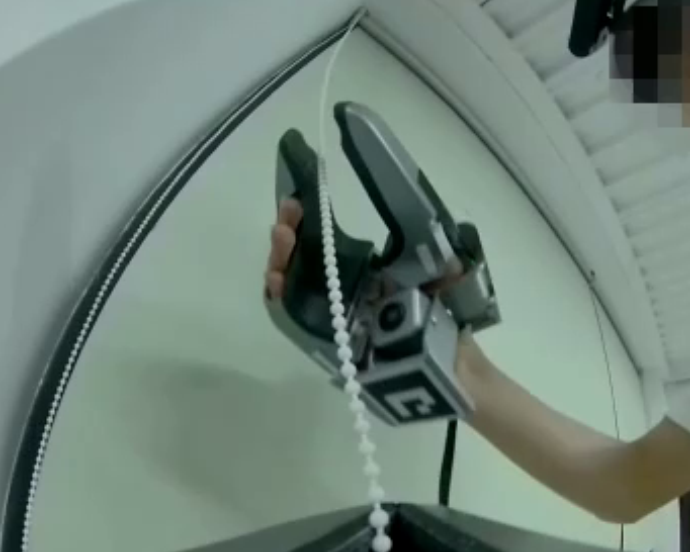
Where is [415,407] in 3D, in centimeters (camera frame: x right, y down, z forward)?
(4.2, 7.8, 16.8)

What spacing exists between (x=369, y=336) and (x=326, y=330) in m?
0.03

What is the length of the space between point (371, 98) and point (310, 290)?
672 millimetres

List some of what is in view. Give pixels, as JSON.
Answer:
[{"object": "bead chain", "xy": [379, 518]}]

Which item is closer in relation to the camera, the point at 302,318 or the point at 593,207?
the point at 302,318

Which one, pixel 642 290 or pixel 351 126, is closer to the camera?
pixel 351 126

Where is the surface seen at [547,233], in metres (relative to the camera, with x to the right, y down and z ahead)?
(0.847, -0.224, 1.169)

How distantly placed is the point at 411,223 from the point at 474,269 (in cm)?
4.9

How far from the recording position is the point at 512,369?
538mm

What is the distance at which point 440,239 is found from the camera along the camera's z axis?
0.19m

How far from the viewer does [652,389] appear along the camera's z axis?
5.887 feet

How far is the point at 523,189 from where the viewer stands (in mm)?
1163

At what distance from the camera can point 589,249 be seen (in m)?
1.30

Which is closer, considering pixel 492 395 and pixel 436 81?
pixel 492 395

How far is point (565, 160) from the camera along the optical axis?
110.1cm

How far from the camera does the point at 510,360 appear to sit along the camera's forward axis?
546 millimetres

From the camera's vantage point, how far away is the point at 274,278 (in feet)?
0.61

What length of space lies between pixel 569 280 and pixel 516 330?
0.78 m
